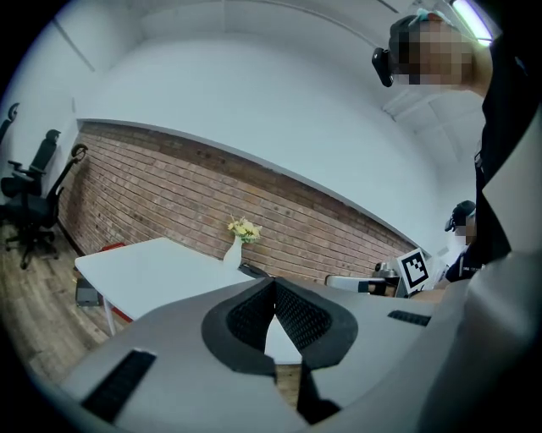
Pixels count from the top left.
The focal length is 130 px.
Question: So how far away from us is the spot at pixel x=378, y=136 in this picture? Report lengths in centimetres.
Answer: Roughly 87.8 centimetres.

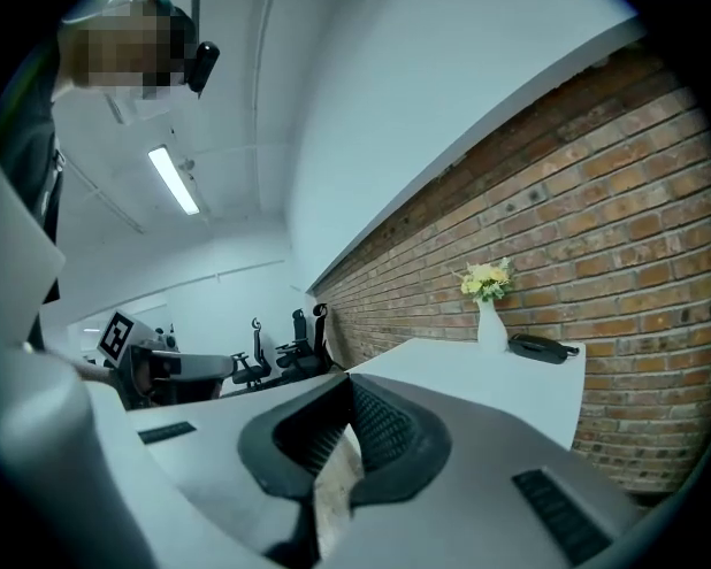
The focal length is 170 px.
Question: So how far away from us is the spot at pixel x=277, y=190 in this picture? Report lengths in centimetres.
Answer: Roughly 245.9 centimetres.

